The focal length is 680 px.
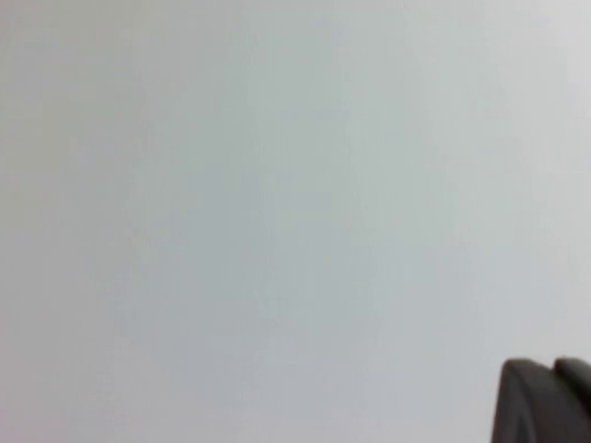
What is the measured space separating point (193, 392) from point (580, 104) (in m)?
0.355

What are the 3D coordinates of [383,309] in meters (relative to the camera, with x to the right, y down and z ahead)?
(0.065, 0.066, 0.512)

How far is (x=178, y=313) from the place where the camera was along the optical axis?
1.675ft

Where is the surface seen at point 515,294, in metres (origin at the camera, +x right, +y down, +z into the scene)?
(0.162, 0.053, 0.513)

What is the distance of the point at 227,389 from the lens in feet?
1.655

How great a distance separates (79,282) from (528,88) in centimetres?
36.3

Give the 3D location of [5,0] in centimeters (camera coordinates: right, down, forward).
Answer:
(-21.9, -16.7, 51.8)

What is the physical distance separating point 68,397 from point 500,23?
1.382ft

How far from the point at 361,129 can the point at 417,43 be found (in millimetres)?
76

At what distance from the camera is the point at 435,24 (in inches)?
20.45

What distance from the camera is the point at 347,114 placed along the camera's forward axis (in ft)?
1.697

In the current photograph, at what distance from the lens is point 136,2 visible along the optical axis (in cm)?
51.9

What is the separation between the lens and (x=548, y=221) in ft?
1.691

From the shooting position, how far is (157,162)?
0.516 m

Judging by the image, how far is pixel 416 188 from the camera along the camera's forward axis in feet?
1.690

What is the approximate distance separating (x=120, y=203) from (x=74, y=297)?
0.078 meters

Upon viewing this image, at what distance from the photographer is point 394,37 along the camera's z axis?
51.9 cm

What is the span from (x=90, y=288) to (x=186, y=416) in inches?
4.67
